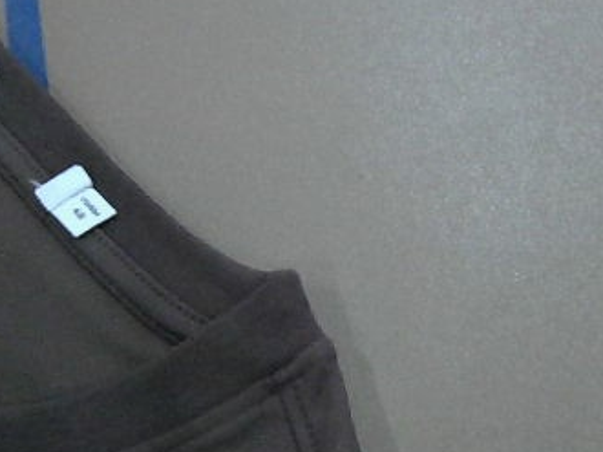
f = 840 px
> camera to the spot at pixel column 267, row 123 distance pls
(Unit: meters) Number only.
0.222
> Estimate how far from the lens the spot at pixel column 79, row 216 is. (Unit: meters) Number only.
0.211
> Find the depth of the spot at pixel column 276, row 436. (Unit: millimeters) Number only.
180
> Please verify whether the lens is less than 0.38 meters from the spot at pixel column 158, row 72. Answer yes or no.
Yes
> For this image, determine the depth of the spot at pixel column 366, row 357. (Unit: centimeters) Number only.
18.9
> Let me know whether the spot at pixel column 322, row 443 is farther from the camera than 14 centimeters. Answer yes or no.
Yes
